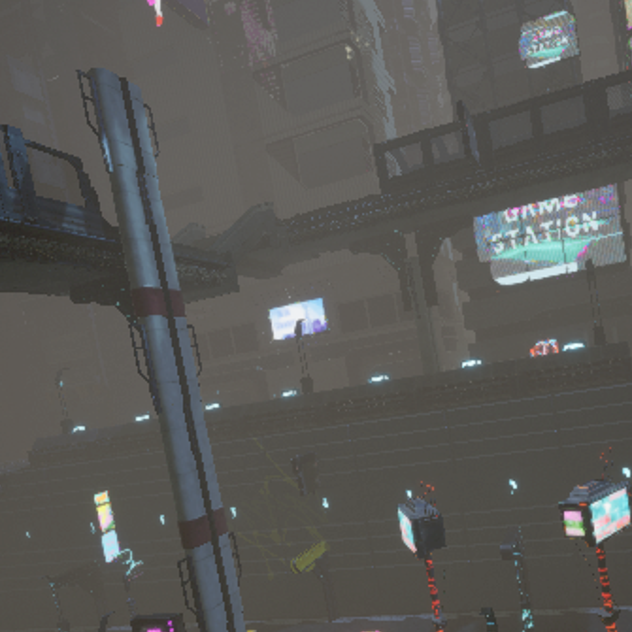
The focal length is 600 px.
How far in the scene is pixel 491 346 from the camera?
1670 inches

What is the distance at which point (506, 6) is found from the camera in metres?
44.4

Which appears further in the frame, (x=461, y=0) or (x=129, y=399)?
(x=129, y=399)

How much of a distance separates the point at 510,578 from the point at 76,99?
59.0 meters

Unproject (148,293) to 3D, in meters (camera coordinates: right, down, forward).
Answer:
(-6.05, -0.57, 24.44)

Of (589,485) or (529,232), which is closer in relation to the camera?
(589,485)

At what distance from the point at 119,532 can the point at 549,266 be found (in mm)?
35202

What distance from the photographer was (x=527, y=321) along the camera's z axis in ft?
140

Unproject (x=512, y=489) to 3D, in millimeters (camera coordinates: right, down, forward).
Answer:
(10914, 9659, 31192)

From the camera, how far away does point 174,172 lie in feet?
197

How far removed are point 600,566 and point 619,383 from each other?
13.5 metres

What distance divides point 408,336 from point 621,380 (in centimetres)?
2179

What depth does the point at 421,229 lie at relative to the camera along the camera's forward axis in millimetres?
37832

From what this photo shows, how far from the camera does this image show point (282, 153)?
184ft

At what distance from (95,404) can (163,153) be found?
24782mm

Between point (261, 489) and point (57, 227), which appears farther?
point (261, 489)

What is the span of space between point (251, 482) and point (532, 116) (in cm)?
2683

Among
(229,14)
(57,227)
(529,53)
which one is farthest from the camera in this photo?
(229,14)

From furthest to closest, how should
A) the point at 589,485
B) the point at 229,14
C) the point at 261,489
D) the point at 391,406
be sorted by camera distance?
the point at 229,14 > the point at 261,489 > the point at 391,406 > the point at 589,485

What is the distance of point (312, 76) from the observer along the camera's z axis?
5508 cm

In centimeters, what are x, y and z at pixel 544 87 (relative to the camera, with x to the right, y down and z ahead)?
(1604, -1540, 4291)

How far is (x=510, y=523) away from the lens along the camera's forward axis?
102ft

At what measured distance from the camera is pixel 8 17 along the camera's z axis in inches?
2660
